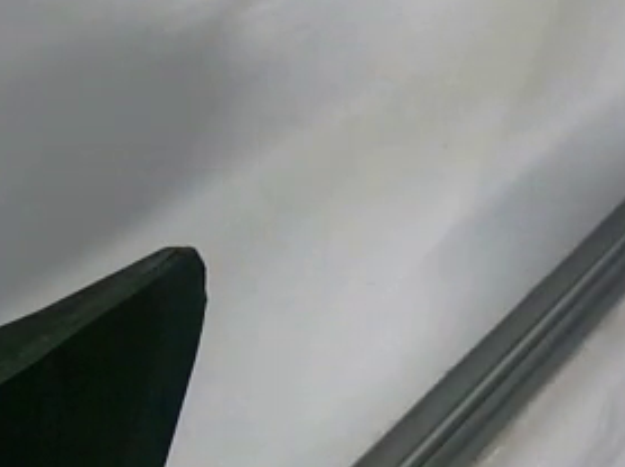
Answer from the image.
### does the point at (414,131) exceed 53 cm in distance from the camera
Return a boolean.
False

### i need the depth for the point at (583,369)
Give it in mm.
470 mm

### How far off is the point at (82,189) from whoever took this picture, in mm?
232 mm

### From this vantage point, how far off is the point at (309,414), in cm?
32.8 cm

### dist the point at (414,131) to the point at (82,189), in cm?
12.4 cm

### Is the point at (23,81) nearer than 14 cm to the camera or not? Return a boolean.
False

